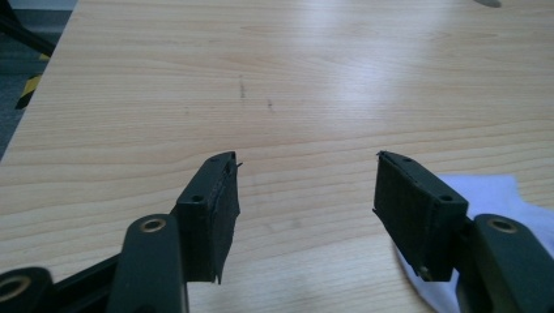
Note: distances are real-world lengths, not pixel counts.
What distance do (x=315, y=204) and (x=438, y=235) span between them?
0.10 m

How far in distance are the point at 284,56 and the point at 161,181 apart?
0.17m

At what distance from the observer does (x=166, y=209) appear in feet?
0.53

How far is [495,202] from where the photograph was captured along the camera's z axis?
0.18 m

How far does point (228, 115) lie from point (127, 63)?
0.334 feet

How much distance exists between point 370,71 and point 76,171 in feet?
0.82

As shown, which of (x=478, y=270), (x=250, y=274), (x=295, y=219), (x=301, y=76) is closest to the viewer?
(x=478, y=270)

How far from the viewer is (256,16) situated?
311 mm

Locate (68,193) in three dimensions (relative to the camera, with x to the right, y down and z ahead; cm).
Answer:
(-11.8, 2.1, 15.9)

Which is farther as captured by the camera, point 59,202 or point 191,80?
point 191,80

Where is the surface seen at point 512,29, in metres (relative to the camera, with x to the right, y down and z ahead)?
(0.315, -0.171, 0.377)

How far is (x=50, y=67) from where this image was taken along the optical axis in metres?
0.22

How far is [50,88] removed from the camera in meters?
0.21

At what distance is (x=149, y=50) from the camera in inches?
9.80

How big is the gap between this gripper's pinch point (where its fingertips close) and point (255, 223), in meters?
0.07

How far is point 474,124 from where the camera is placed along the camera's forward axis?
24.2cm

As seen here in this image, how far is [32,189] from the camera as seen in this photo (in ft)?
0.52

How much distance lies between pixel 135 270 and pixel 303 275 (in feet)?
0.36

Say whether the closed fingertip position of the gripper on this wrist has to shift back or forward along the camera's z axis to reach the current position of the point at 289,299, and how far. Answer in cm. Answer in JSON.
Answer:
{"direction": "forward", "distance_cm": 2.8}

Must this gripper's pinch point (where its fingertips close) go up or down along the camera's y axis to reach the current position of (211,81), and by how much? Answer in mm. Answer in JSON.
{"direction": "up", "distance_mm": 64}

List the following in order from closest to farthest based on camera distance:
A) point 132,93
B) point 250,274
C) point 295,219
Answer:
point 250,274 < point 295,219 < point 132,93

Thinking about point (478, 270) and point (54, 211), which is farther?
point (54, 211)

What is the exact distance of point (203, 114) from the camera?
0.21 meters

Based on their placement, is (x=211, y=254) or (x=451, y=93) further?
(x=451, y=93)

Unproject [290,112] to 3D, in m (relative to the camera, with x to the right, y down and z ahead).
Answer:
(0.011, -0.034, 0.222)

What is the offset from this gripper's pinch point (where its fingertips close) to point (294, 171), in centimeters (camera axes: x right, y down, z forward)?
(0.2, 0.8, 7.6)

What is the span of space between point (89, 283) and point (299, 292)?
105 millimetres
